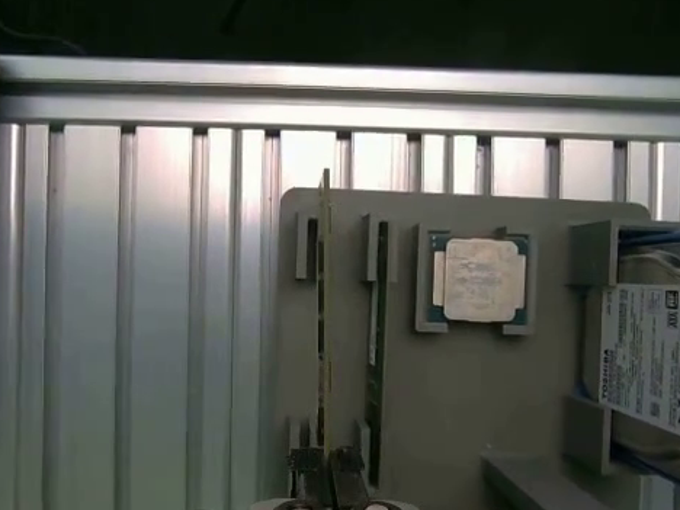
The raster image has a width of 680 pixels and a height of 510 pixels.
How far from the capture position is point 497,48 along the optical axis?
3.962ft

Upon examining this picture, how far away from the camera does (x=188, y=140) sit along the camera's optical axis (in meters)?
0.32

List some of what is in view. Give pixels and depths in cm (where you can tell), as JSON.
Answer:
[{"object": "grey plastic parts holder", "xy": [470, 414], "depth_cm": 31.7}, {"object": "white label", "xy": [658, 356], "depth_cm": 25.7}, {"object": "ram", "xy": [324, 327]}, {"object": "square silver processor chip", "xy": [477, 279], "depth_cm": 30.7}]

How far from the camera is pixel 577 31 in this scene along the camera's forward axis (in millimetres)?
1233

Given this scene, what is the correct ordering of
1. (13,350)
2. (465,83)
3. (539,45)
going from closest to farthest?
(13,350) → (465,83) → (539,45)

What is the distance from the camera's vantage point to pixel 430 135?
0.33 m

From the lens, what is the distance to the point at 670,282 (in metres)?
0.26

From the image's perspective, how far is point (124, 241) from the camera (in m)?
0.31

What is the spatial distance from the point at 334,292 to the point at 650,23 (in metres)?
1.25

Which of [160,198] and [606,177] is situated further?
[606,177]

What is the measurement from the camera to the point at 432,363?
1.034 ft

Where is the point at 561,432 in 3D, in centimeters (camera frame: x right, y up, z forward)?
(12.2, -9.8, 32.2)

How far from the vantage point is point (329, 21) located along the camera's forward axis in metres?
1.18

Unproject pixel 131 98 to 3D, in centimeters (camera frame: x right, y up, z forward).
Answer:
(-11.6, 8.8, 31.4)

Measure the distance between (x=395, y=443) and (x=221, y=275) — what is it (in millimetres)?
132

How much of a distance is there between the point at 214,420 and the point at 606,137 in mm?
275

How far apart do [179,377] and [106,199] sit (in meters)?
0.11

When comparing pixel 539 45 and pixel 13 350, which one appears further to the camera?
pixel 539 45
